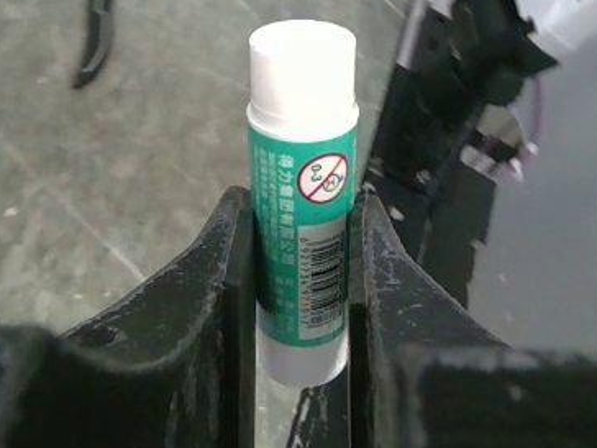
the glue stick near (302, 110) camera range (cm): 11.4
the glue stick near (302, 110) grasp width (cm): 1.8
